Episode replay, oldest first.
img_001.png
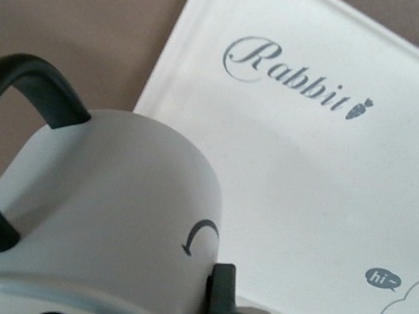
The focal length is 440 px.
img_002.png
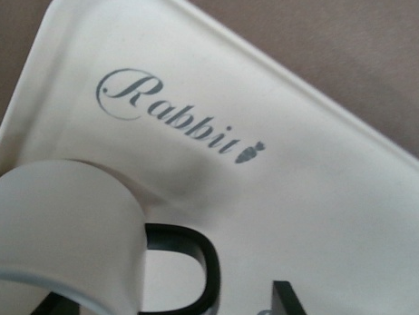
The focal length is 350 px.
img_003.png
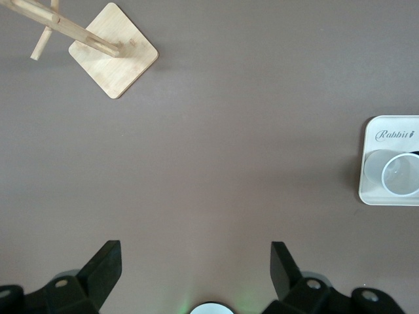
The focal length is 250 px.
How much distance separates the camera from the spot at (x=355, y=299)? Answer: Approx. 3.7 inches
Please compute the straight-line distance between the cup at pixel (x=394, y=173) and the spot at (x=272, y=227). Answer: Approx. 12.9 inches
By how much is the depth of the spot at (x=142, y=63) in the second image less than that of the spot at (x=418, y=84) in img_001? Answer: 2.9 inches
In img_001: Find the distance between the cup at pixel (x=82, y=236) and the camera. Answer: Approx. 5.0 inches
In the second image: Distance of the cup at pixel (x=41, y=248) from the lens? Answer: Approx. 4.2 inches
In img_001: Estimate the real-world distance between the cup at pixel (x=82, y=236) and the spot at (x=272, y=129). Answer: Approx. 5.8 inches
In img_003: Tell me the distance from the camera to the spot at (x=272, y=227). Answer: Approx. 26.1 inches
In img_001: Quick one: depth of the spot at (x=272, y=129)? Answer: Approx. 9.8 inches
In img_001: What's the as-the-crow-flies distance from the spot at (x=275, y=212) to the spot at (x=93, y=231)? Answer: Approx. 6.5 inches
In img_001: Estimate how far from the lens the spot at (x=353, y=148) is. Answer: Approx. 10.0 inches
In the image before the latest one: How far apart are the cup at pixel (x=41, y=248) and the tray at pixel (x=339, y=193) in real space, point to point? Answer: Approx. 6.1 inches
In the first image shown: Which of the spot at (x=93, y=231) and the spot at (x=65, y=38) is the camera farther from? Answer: The spot at (x=65, y=38)
